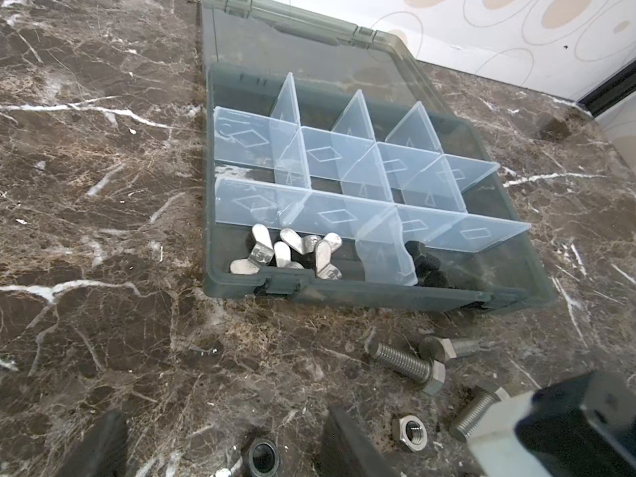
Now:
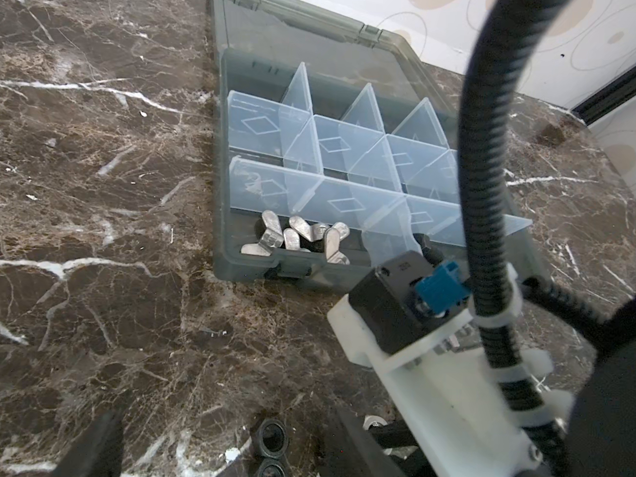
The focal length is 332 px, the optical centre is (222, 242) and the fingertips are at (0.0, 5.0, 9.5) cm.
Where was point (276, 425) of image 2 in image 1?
[266, 445]
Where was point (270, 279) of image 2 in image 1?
[260, 295]
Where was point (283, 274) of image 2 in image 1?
[271, 291]
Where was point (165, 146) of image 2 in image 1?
[155, 163]
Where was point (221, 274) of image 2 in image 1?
[210, 292]
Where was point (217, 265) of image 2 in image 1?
[206, 283]
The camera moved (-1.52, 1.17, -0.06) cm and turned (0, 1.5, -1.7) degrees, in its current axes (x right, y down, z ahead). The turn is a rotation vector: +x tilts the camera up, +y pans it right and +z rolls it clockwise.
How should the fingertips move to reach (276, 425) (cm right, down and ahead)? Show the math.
In image 1: (266, 445)
Lens distortion: small
Without the rotation = (266, 445) rotated by (0, -1.5, 1.7) degrees = (251, 445)
Shift in x = 251 - 276 = -25 px
Pixels from centre = 251 - 222 = 29 px
Depth = (focal length * move right - pixels from centre * move ahead) / shift = (332 * (-1.52) - 29 * (-0.06)) / (-25) = (-504.64 - (-1.74)) / (-25) = -502.9 / (-25) = 20.1 cm
Right of the camera: about 3.3 cm
Down from the camera: about 10.4 cm
From the fingertips = (right, down, depth) - fingertips = (3.3, 10.4, 20.1) - (0.0, 5.0, 9.5) = (3.3, 5.4, 10.6) cm
If I closed now, would that point be between the fingertips? no
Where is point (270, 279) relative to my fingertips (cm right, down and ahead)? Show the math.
In image 1: (260, 295)
Lens distortion: small
Without the rotation = (260, 295) rotated by (0, -1.5, 1.7) degrees = (250, 296)
Shift in x = 250 - 270 = -20 px
Pixels from centre = 250 - 222 = 28 px
Depth = (focal length * move right - pixels from centre * move ahead) / shift = (332 * (-1.52) - 28 * (-0.06)) / (-20) = (-504.64 - (-1.68)) / (-20) = -502.96 / (-20) = 25.1 cm
Right of the camera = (x - centre x) * depth / focal length = (270 - 222) * 25.1 / 332 = 3.6 cm
Down from the camera = (y - centre y) * depth / focal length = (279 - 242) * 25.1 / 332 = 2.8 cm
From the fingertips = (right, down, depth) - fingertips = (3.6, 2.8, 25.1) - (0.0, 5.0, 9.5) = (3.6, -2.2, 15.6) cm
If I closed now, would that point be between the fingertips? no
